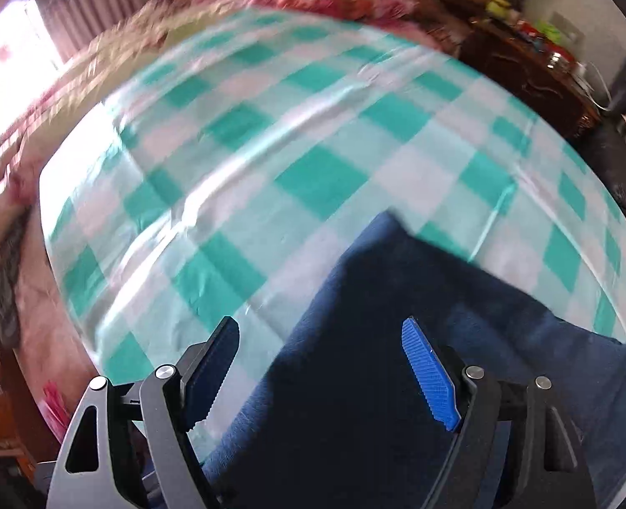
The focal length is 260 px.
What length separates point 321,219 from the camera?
0.602ft

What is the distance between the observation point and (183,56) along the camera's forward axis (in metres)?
0.279

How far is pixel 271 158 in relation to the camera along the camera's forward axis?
0.205m

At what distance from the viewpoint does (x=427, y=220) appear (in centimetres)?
18.1

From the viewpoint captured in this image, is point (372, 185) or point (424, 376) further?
point (372, 185)

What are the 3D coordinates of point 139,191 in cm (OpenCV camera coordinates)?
(-16.7, -6.0, 20.1)

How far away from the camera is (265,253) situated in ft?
0.581

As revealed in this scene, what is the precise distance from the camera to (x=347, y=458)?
12.5cm

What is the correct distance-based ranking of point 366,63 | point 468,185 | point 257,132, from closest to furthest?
point 468,185 < point 257,132 < point 366,63

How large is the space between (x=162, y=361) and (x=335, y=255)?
148 millimetres

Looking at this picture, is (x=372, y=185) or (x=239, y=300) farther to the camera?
(x=372, y=185)

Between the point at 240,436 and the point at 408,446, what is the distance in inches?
4.24

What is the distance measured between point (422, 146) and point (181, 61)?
0.368 m

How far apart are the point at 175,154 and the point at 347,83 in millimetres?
197

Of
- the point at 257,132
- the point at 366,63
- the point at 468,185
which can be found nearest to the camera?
the point at 468,185

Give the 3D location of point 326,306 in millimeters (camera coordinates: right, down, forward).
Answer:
(8, 33, 161)

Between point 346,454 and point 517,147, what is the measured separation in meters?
0.340

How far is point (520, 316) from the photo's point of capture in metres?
0.142

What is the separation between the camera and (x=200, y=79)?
25.0cm

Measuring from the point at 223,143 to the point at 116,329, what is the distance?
7.49 inches

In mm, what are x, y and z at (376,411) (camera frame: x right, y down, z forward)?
(39, 98, 136)

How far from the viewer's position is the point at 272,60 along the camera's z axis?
0.865 ft

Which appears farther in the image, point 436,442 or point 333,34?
point 333,34
